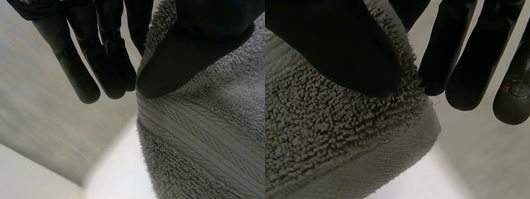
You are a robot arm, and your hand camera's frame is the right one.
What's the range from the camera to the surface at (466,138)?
579 millimeters
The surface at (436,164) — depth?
611 millimeters
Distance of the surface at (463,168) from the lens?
588 millimeters
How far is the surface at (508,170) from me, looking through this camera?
549 millimeters
